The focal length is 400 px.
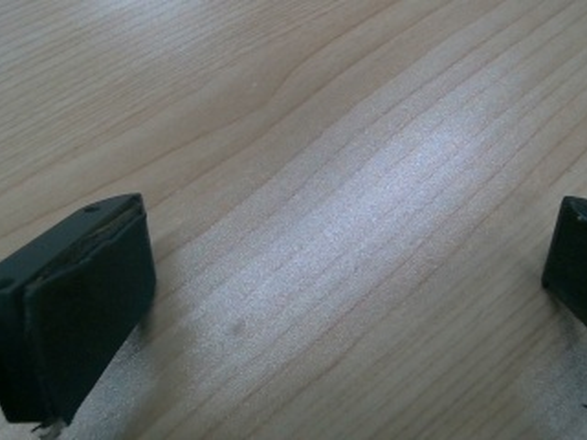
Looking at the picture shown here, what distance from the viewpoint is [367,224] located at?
0.103 meters

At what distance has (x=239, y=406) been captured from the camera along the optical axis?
0.090 m

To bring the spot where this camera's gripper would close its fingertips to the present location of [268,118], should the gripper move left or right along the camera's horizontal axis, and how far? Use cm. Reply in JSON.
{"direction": "left", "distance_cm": 2.5}

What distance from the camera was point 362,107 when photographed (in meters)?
0.117

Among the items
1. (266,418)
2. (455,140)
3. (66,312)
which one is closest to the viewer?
(66,312)

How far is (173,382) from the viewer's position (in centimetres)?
9.2

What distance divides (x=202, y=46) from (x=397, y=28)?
63 millimetres

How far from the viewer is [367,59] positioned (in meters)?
0.123

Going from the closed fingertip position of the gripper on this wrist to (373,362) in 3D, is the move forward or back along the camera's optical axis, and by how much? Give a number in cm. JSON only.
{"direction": "back", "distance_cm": 1.9}

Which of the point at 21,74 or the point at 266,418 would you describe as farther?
the point at 21,74

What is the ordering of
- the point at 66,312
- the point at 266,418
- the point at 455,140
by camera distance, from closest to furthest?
the point at 66,312, the point at 266,418, the point at 455,140

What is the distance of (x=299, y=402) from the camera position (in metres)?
0.089

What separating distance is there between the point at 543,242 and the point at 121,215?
10.1 cm

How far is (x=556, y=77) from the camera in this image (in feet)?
0.388

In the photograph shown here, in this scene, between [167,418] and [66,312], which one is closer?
[66,312]

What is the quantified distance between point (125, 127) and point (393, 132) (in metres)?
0.077

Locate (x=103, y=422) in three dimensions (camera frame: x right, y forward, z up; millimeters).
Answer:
(-41, 90, -44)

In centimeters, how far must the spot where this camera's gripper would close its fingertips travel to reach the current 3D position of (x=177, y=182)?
5.1

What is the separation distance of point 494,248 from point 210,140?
0.271ft

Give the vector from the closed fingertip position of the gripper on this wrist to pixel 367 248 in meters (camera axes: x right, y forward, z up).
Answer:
(0.001, -0.009, -0.005)

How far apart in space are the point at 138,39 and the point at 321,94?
0.062 metres

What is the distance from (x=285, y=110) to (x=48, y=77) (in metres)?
0.073

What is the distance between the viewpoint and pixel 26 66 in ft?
0.417

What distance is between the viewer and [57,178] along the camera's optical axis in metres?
0.113

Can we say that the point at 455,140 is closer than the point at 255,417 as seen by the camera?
No

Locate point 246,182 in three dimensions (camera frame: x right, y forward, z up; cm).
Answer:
(-1.2, 11.0, 1.0)

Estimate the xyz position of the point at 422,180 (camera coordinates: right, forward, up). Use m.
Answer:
(0.036, 0.107, 0.011)
